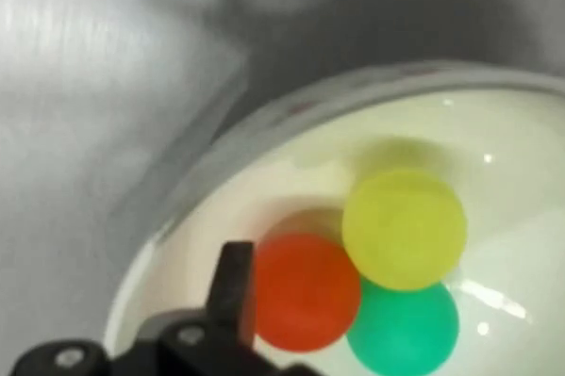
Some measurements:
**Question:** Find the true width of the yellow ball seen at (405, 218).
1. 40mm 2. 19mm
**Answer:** 1.

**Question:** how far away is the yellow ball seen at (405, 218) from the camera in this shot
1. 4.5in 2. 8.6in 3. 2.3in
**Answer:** 2.

